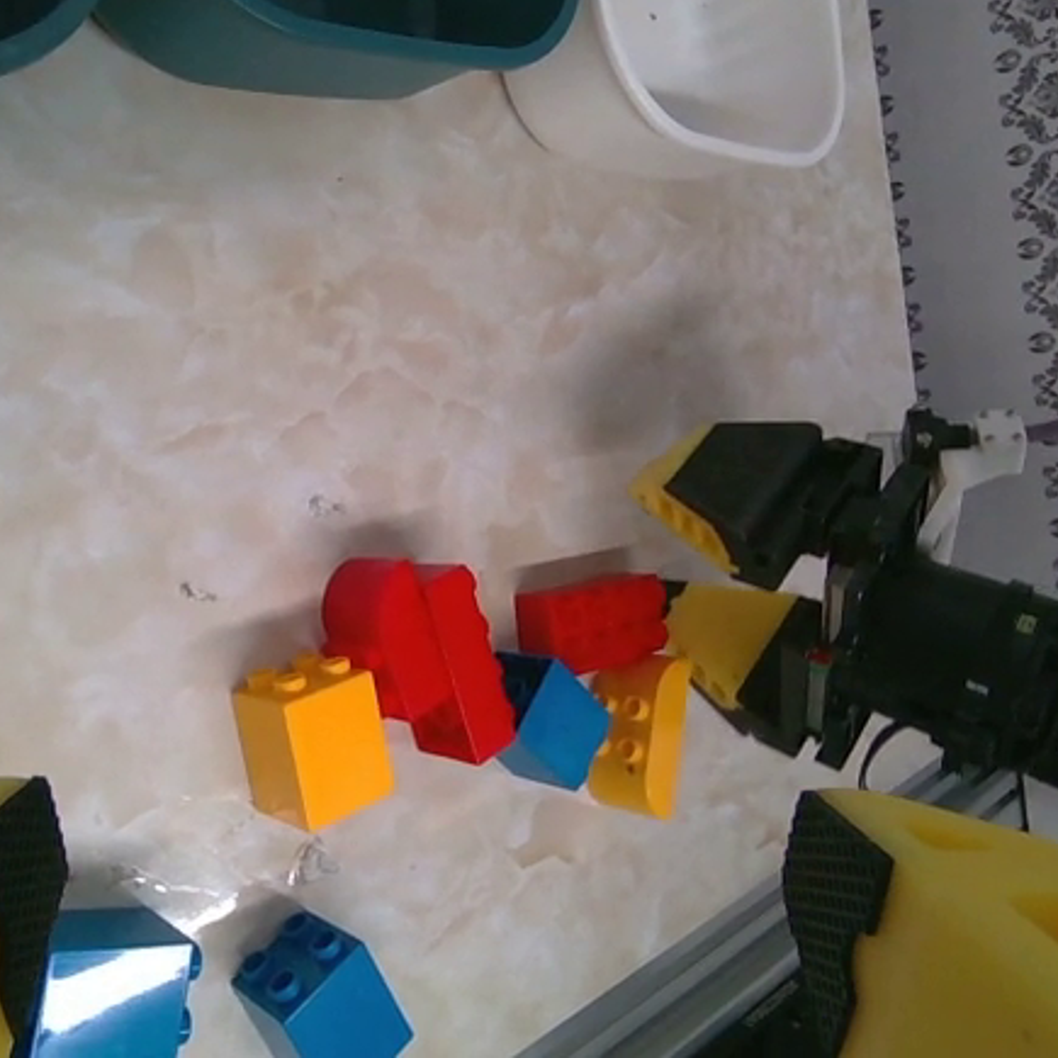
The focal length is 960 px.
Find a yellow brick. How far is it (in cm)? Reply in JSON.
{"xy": [312, 728], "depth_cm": 27.3}
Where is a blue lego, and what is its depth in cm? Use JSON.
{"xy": [560, 718], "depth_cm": 33.4}
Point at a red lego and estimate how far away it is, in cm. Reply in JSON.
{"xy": [604, 621], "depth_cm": 36.7}
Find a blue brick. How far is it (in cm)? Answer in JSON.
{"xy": [122, 966], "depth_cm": 23.4}
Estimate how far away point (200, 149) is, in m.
0.30
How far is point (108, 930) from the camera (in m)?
0.25
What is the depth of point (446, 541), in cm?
34.8
